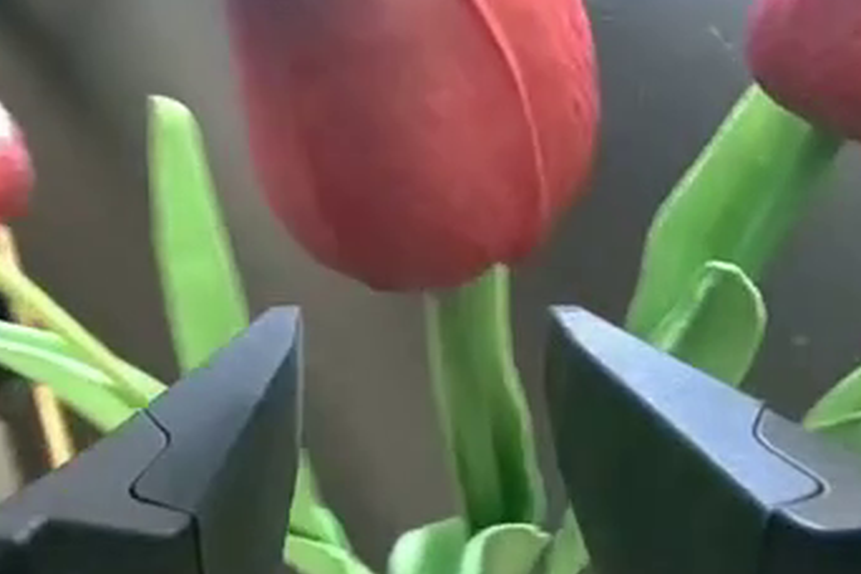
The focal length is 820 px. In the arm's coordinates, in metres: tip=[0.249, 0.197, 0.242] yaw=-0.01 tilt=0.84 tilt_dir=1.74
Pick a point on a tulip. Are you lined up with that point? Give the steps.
Tulip: at (411, 39)
Where the gripper would land if it went straight down: (516, 534)
Gap right in the image: about 0.001 m
Gap up in the image: about 0.030 m
Image right, in the arm's axes = (cos(yaw), sin(yaw)) = (cos(-0.01), sin(-0.01)) = (1.000, -0.010)
Image up, in the arm's axes = (-sin(yaw), cos(yaw)) = (0.010, 1.000)
Move = gap right * image right + gap up * image up = 0.001 * (1.000, -0.010) + 0.030 * (0.010, 1.000) = (0.001, 0.030) m
New position = tip + move = (0.249, 0.197) + (0.001, 0.030) = (0.250, 0.227) m
Length of the move = sqrt(0.001^2 + 0.030^2) = 0.030 m
Lined up (within 0.02 m)? 0.030 >= 0.02, so no
